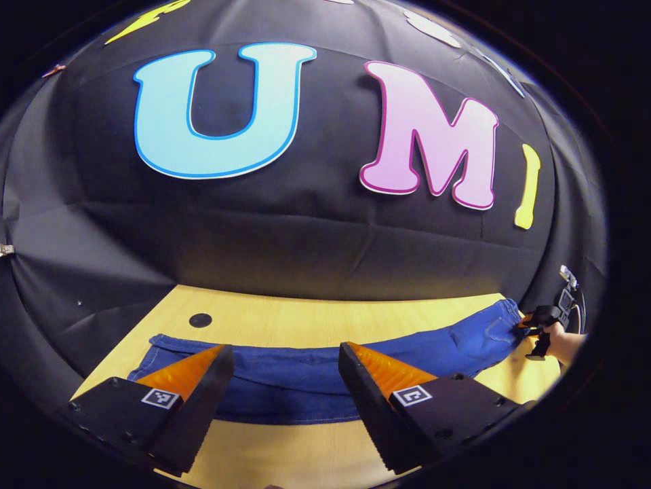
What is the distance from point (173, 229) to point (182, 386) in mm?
395

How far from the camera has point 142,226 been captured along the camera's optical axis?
34.1 cm

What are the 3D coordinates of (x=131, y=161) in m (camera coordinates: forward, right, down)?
(0.255, -0.349, -0.186)

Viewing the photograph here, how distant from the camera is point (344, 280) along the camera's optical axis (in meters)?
0.480

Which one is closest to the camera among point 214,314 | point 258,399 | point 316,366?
point 258,399

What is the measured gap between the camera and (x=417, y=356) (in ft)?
1.182

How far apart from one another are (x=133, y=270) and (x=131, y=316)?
5.71 inches

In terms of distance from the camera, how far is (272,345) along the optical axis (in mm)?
375

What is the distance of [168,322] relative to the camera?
36.7 cm

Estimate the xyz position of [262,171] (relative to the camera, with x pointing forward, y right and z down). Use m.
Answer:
(0.317, -0.096, -0.133)

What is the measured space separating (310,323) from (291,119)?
1.474 ft

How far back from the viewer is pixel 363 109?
11.36 inches

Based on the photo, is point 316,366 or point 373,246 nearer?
point 316,366

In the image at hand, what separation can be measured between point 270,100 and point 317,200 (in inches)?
8.06

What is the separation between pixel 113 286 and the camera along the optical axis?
359mm

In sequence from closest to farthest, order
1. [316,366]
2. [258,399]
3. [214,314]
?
1. [258,399]
2. [316,366]
3. [214,314]

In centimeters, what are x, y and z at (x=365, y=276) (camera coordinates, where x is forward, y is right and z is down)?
(47.7, 9.0, 8.1)

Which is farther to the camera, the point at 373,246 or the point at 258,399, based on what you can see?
the point at 373,246

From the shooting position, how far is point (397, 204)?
15.12 inches

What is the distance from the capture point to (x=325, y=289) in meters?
0.495

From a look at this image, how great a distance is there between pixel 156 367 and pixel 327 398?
1.010 ft

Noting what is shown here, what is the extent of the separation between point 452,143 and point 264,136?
0.356m

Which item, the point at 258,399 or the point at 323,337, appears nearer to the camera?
the point at 258,399
